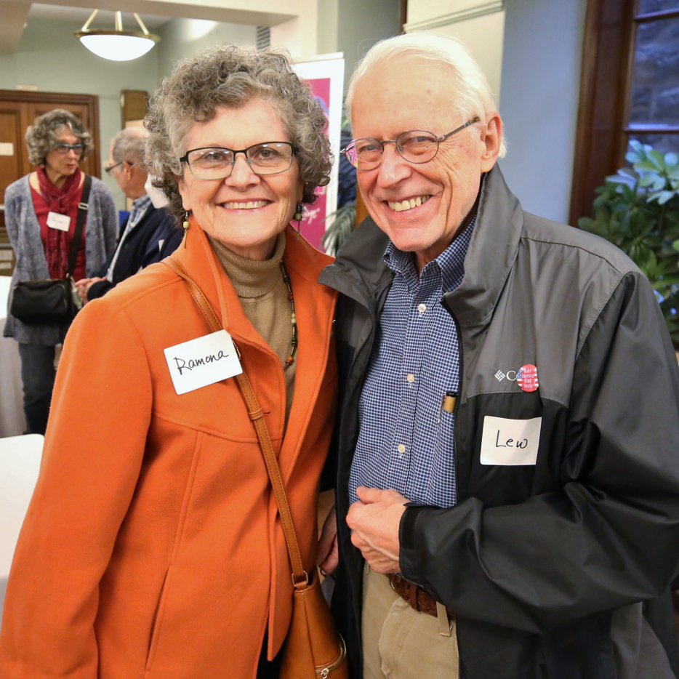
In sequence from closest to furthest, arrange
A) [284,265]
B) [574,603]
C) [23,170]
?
[574,603]
[284,265]
[23,170]

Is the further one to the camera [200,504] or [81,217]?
[81,217]

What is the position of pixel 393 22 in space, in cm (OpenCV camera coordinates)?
(41, -242, 494)

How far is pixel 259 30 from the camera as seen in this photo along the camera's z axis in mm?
5957

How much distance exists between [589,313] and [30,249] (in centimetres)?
362

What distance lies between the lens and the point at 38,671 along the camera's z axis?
1138 millimetres

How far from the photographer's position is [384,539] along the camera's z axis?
3.92ft

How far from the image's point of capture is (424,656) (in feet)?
4.17

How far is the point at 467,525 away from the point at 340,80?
3.28 m

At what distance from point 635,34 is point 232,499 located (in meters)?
3.08

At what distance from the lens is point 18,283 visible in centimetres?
366

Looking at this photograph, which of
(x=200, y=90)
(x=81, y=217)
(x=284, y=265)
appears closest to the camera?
(x=200, y=90)

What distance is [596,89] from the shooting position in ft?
10.5

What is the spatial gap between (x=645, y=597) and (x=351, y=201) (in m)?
3.37

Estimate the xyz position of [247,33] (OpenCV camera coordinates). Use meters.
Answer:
(-0.94, -3.13, 6.65)

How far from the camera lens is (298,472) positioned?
1347 mm

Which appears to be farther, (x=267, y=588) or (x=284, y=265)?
(x=284, y=265)

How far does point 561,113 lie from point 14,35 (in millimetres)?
6950

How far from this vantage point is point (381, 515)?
1.21 m

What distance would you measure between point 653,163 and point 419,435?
2.07 m

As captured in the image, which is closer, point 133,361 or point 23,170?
point 133,361

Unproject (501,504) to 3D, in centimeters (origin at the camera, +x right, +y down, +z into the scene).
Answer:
(29, 30, 117)

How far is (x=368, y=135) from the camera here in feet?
4.16
